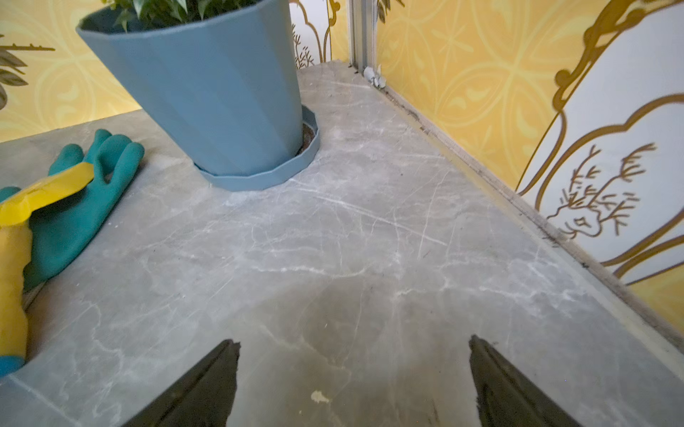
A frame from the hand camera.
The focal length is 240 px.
Straight-line range from the fingertips to the teal glove near <65, 224>: 10.5 inches.
